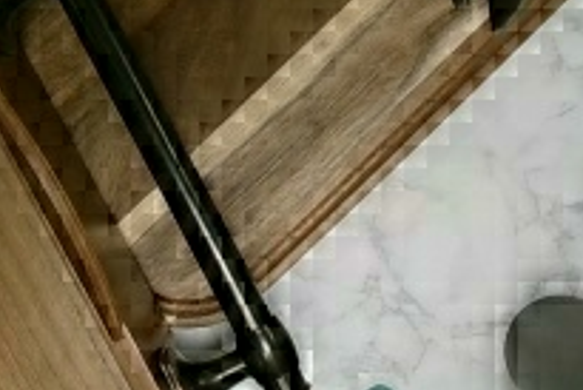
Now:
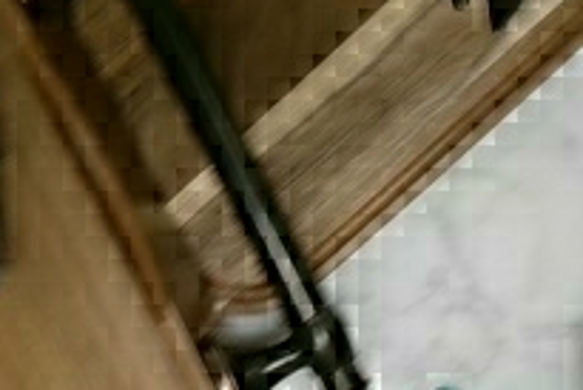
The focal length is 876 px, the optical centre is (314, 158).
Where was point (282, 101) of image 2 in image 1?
[224, 124]
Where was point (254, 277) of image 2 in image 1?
[201, 291]
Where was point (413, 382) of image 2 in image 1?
[349, 384]
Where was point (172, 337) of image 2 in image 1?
[125, 355]
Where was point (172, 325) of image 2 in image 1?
[128, 340]
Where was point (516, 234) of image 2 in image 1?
[441, 243]
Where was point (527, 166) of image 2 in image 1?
[449, 180]
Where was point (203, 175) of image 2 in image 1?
[150, 196]
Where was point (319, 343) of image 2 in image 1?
[266, 350]
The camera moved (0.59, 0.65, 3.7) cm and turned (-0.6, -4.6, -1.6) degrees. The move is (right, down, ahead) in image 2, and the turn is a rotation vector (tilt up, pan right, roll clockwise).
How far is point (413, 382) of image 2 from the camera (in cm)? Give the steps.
Same point in image 1: (349, 384)
Lens distortion: small
Corrected for the turn = (349, 384) rotated by (0.6, 4.6, 1.6) degrees = (413, 377)
Disparity in y = 377 − 382 = -5 px, too small to triangulate
Estimated depth ≈ 49.8 cm
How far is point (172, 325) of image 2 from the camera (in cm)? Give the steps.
Same point in image 1: (128, 340)
Lens distortion: small
Corrected for the turn = (128, 340) rotated by (0.6, 4.6, 1.6) degrees = (196, 324)
Disparity in x = 196 − 172 = 24 px
Pixels from centre = 196 − 314 = -118 px
Depth = (focal length × move right − pixels from centre × move ahead) ÷ disparity = (876 × 0.59 − (-118) × 3.7) ÷ 24 = (516.84 − (-436.6)) ÷ 24 = 953.44 ÷ 24 = 39.7 cm
